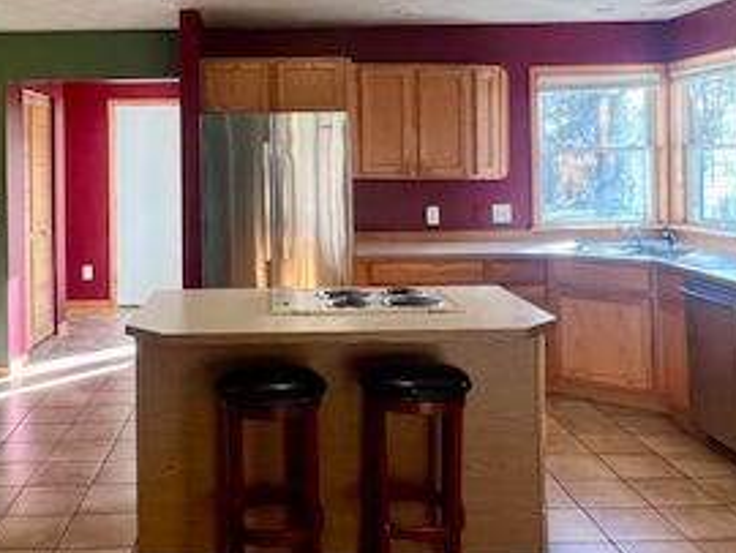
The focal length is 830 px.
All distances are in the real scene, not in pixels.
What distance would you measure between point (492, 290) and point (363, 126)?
6.28 ft

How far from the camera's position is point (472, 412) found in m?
3.26

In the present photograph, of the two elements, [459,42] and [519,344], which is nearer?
[519,344]

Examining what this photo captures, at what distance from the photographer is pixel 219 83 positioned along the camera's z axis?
4829mm

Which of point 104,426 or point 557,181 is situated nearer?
point 104,426

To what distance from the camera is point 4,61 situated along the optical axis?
17.0 ft

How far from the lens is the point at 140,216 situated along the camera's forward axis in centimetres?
756

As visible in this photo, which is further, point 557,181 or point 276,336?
point 557,181

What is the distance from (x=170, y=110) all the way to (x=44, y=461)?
416cm

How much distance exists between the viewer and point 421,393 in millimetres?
2850

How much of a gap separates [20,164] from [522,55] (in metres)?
3.53

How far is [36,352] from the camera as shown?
6.18 meters

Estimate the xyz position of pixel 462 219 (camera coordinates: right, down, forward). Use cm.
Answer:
(60, -41, 566)

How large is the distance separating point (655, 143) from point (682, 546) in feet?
9.97

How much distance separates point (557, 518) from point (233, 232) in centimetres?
225

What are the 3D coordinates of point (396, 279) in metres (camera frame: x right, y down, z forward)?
(0.15, -0.01, 5.09)

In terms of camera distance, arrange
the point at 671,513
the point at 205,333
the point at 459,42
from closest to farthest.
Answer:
the point at 205,333, the point at 671,513, the point at 459,42

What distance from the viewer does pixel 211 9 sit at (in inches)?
180

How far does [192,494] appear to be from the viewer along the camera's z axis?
10.4 feet

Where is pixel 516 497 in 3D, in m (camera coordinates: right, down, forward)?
(0.52, 0.78, 3.31)

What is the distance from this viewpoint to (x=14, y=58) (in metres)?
5.20

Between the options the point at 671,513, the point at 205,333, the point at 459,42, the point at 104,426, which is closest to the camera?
the point at 205,333

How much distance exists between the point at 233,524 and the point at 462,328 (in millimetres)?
1002
